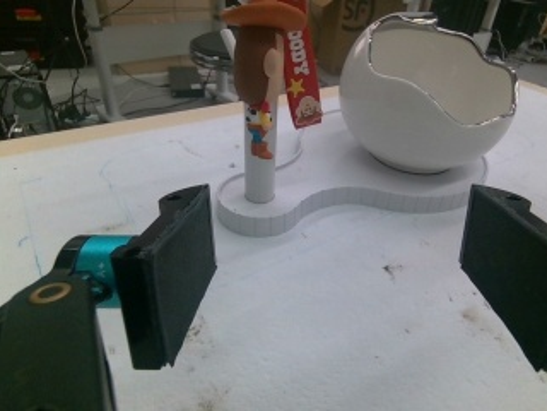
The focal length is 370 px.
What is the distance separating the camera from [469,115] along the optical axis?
12.16 inches

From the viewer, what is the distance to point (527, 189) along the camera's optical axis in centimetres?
31.1

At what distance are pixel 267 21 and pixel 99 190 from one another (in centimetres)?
18.0

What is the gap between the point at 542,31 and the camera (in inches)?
135.82

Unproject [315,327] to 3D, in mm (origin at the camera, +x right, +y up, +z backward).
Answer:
(21, -61, -183)

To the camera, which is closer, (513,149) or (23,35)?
(513,149)

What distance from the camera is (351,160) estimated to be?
0.303 m

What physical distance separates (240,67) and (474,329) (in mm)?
175

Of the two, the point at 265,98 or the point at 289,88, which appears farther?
the point at 289,88

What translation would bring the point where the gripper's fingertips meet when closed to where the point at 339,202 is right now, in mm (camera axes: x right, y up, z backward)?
(29, 8, -161)

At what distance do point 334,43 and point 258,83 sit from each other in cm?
259.0

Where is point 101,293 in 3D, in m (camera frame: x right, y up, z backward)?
(-0.035, -0.018, -0.079)

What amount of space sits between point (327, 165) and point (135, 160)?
0.155 m

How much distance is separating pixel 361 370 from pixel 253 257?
8.9 cm

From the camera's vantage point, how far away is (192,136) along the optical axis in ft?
1.160

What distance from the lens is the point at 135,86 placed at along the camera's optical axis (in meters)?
2.175

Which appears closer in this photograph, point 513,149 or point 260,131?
point 260,131

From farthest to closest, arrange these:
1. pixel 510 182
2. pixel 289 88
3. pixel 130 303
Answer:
pixel 510 182 → pixel 289 88 → pixel 130 303

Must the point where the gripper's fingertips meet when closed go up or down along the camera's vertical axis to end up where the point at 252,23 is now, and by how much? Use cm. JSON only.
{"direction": "up", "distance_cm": 8.3}

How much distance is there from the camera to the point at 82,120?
5.664 feet

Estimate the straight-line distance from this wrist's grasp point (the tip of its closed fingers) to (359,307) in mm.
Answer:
100

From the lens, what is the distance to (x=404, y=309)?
0.194 m

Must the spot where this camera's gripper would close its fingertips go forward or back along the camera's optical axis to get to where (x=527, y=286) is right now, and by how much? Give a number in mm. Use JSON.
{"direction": "back", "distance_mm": 35}

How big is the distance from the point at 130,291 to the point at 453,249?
0.726ft

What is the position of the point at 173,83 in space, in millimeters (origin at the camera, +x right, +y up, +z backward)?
(-557, 689, -2129)

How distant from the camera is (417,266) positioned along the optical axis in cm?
22.2

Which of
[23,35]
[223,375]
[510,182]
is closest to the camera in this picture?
[223,375]
